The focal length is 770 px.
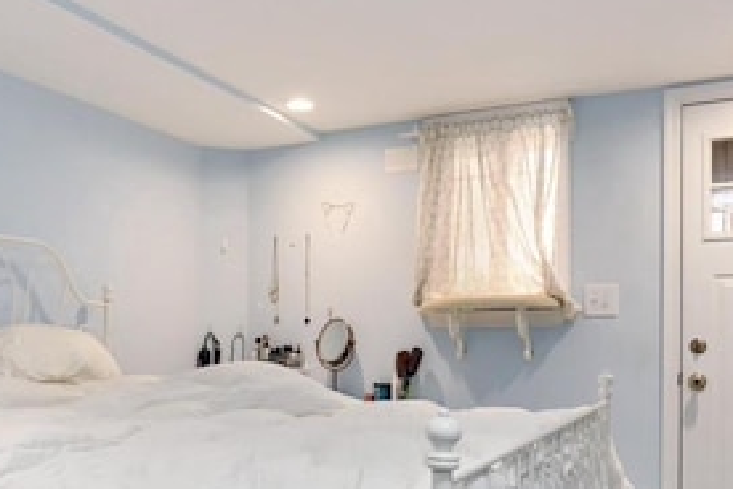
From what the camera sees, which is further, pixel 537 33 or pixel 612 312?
pixel 612 312

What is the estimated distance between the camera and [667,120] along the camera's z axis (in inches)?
137

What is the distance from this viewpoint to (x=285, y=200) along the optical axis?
4.22 m

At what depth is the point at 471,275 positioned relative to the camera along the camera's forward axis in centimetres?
360

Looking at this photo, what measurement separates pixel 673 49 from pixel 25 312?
2728mm

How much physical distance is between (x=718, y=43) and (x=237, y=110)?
78.0 inches

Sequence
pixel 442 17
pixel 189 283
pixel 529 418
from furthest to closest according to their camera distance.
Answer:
pixel 189 283
pixel 442 17
pixel 529 418

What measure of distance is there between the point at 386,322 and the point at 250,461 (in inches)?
98.4

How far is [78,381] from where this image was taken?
2680 millimetres

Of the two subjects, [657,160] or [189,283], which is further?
[189,283]

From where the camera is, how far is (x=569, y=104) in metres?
3.60

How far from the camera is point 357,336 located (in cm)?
393

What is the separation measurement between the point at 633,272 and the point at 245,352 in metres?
2.03

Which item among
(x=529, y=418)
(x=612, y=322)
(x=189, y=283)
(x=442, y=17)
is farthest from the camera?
(x=189, y=283)

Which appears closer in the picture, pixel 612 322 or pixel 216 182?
pixel 612 322

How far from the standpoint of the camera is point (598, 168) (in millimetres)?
3579

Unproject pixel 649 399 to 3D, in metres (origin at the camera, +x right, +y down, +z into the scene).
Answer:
(1.23, 0.69, 3.36)

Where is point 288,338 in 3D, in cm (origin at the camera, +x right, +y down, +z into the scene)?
(-43, 52, 410)

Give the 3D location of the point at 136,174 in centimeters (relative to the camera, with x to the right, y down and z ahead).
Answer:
(-114, -33, 381)

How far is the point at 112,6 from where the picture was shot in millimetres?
2623

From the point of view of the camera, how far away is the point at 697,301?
3.36 metres

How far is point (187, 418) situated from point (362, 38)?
1552 mm

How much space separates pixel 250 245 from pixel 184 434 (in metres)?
2.59
